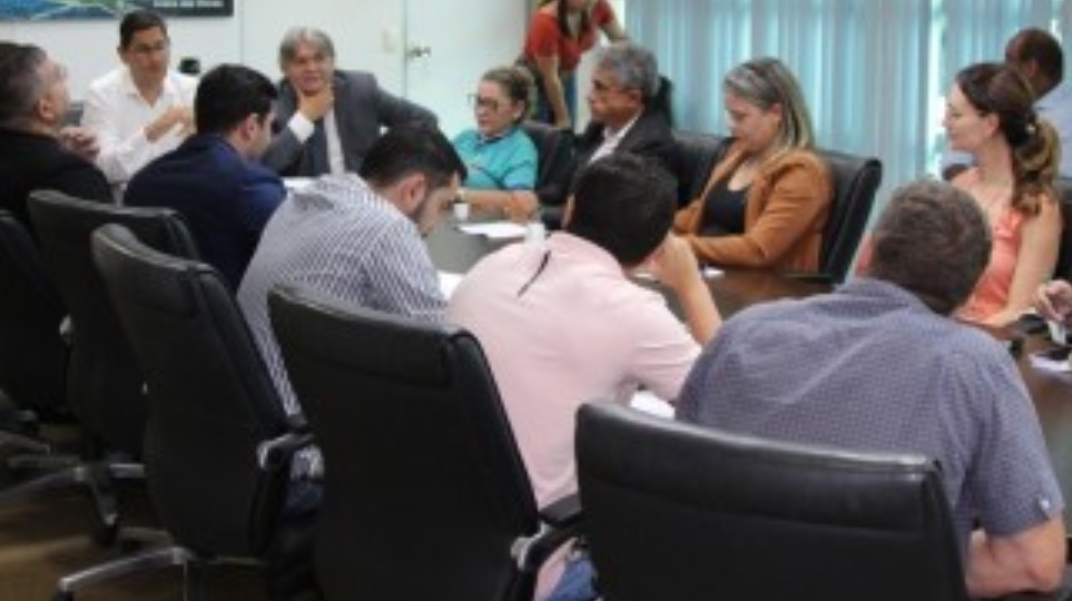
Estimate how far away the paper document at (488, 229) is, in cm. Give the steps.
Endpoints: (457, 229), (528, 229)
Real span ≈ 21.4 cm
Span in the image = 528 − 457 = 71 px
Focal length ≈ 1680 px
Depth = focal length × real span ÷ span in the image = 1680 × 21.4 ÷ 71 = 506.4 cm
